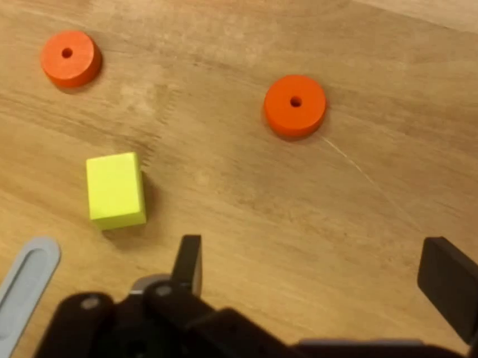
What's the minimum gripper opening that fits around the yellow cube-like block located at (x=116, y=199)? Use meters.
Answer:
0.029 m.
